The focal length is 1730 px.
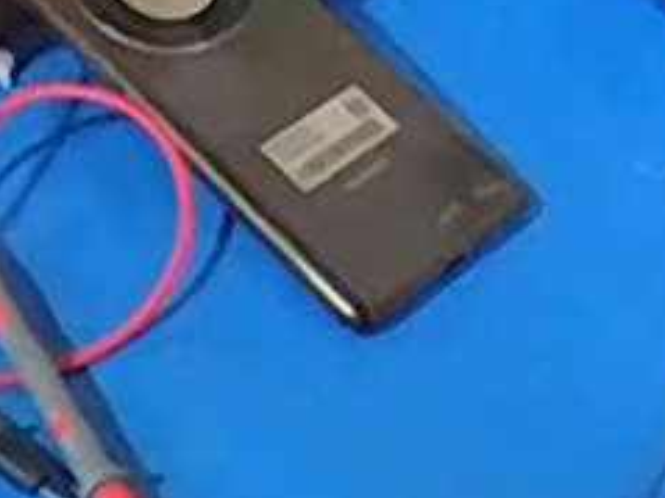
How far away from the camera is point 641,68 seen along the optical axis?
1.889 feet

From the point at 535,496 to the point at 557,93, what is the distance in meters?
0.151

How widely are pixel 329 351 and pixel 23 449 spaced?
3.60 inches

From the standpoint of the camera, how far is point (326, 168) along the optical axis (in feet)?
1.683

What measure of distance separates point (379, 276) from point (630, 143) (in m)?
0.100

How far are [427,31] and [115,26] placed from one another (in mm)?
115

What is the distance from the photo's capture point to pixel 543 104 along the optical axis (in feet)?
1.841

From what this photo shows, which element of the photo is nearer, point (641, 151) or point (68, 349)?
point (68, 349)

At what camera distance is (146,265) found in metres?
0.504

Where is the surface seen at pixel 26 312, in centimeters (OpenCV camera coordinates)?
(-8.8, 1.8, 49.2)

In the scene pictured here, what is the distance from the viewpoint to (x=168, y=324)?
0.494 meters

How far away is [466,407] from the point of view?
1.590 feet

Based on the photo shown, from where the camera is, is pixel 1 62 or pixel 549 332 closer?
pixel 549 332

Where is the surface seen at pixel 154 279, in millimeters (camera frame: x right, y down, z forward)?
(-52, 9, 501)

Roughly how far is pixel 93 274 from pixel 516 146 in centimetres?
14.2

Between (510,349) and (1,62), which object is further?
(1,62)

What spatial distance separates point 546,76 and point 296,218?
0.116m

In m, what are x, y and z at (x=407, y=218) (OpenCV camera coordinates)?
(0.022, -0.009, 0.514)

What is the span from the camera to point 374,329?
49.6cm

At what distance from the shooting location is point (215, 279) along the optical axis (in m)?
0.503

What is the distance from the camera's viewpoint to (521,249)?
0.519 metres
